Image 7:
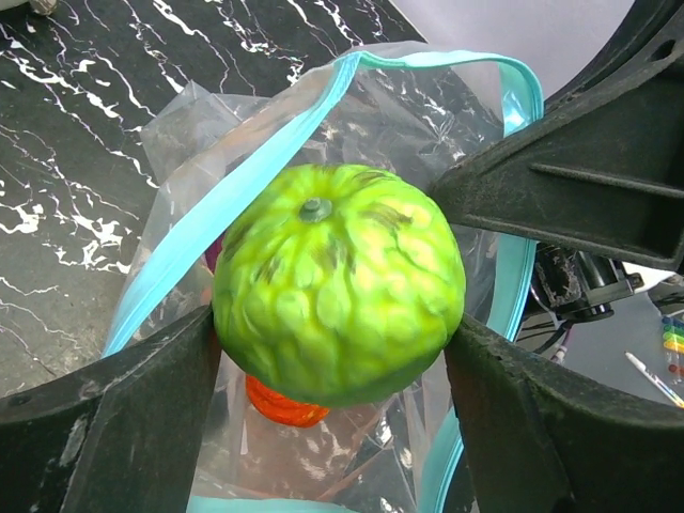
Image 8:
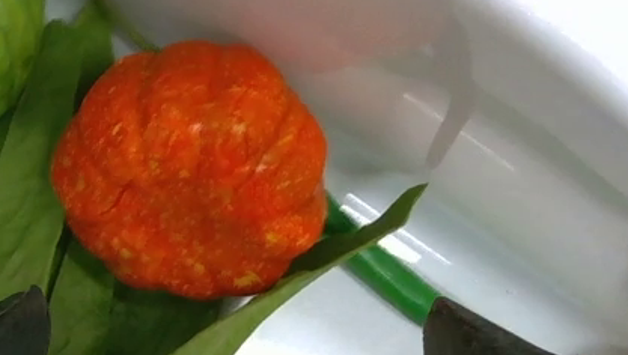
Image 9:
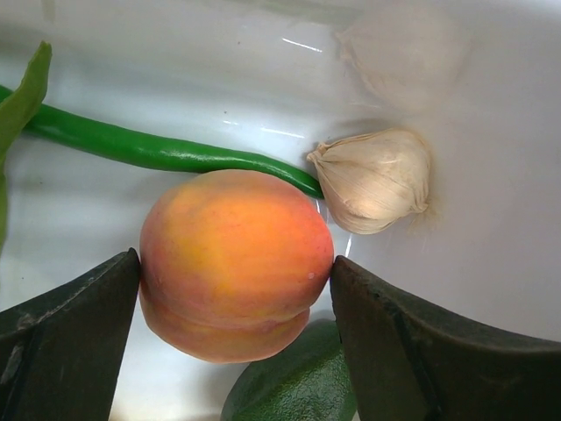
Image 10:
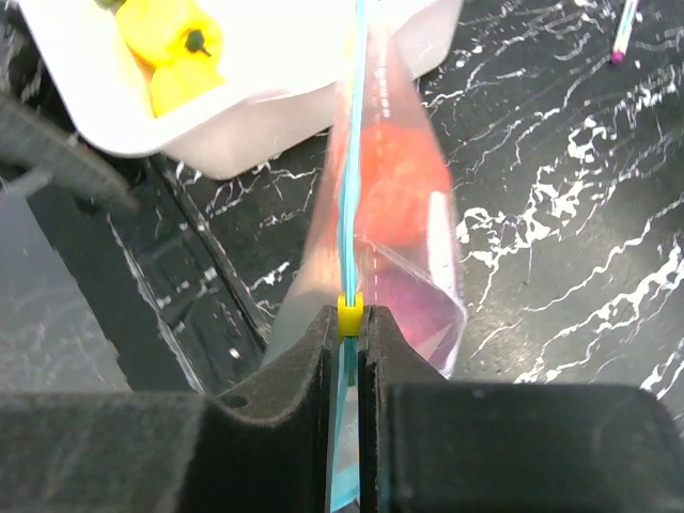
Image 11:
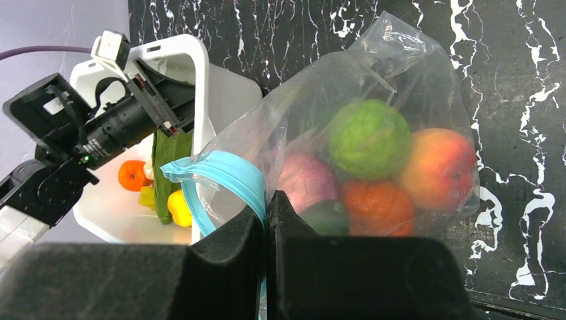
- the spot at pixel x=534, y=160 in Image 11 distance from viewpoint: 270 millimeters
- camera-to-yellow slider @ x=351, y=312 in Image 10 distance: 137 millimeters
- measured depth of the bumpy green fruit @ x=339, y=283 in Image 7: 105 millimeters
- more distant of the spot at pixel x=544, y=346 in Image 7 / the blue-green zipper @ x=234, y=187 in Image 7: The spot at pixel x=544, y=346 in Image 7
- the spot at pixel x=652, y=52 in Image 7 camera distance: 138 millimeters
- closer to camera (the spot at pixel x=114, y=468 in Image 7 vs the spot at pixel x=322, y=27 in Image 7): The spot at pixel x=114, y=468 in Image 7
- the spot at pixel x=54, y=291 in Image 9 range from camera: 94 millimeters
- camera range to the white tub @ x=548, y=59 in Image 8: 109 millimeters
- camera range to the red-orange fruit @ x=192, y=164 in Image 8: 161 millimeters
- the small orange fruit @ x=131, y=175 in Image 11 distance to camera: 627 millimeters
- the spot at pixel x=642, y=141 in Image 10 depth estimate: 390 millimeters
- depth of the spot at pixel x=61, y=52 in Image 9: 144 millimeters
